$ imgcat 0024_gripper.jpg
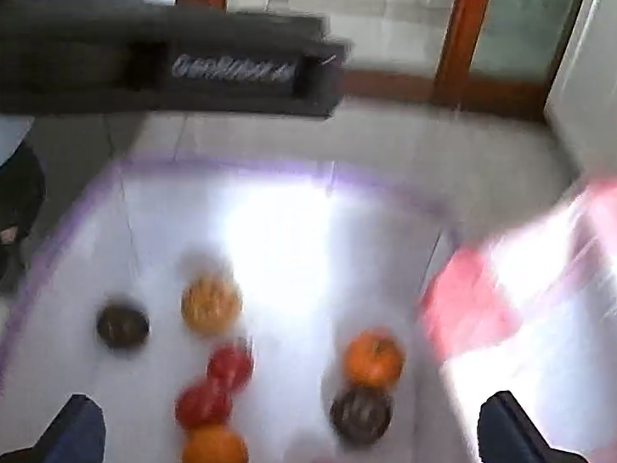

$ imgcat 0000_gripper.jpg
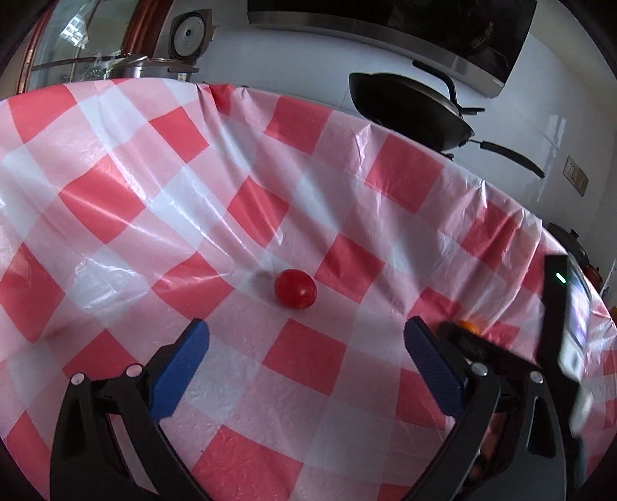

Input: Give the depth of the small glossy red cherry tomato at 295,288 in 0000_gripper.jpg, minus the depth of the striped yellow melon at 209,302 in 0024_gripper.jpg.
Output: -19.1 centimeters
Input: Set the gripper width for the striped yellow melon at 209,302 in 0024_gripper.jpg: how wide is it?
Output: approx. 4.7 centimeters
